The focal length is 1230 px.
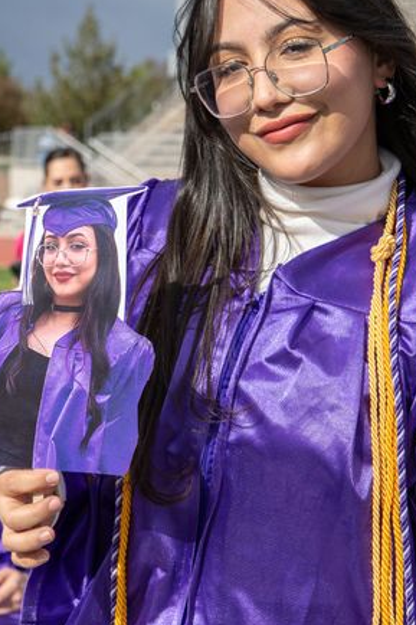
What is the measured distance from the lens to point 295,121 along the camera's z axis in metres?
1.45

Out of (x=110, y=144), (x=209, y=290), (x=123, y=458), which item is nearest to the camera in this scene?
(x=123, y=458)

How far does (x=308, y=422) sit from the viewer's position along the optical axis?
1390mm

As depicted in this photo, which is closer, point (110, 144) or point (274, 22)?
point (274, 22)

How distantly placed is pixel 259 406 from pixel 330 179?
0.30m

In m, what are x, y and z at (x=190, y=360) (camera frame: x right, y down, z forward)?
(-0.02, 0.06, 1.45)

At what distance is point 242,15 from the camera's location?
1473mm

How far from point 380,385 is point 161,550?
323 mm

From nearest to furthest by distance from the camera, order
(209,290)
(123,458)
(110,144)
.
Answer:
(123,458) → (209,290) → (110,144)

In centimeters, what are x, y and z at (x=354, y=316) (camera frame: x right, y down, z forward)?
(17, 0, 143)

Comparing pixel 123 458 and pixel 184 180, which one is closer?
pixel 123 458

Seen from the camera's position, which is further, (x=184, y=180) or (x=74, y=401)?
(x=184, y=180)

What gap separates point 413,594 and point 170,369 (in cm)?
38

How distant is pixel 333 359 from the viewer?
1416mm

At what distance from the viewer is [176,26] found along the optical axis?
1677mm

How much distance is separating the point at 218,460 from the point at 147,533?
13 centimetres

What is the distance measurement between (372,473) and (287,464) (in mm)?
95

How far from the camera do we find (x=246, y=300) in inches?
58.2

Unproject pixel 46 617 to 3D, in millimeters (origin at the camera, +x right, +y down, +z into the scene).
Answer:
(-205, 387, 1546)

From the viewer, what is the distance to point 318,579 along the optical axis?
1377 mm

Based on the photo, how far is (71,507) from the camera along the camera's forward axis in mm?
1535

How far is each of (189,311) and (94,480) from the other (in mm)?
240

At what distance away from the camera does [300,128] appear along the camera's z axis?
145 cm
